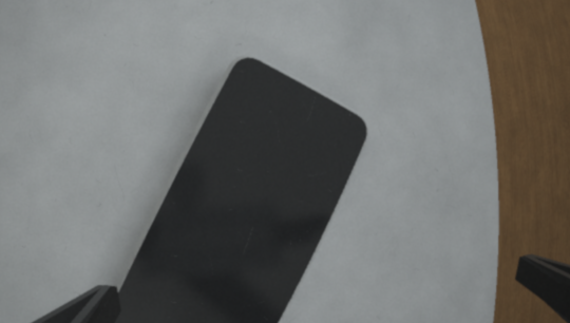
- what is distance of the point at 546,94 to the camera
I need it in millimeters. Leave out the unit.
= 1197
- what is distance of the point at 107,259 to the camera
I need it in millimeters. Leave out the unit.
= 157
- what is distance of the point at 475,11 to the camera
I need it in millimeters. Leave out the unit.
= 214
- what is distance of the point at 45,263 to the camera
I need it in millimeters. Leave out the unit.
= 150
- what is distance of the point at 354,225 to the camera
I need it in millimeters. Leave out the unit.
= 186
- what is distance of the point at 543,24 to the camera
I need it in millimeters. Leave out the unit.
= 1224
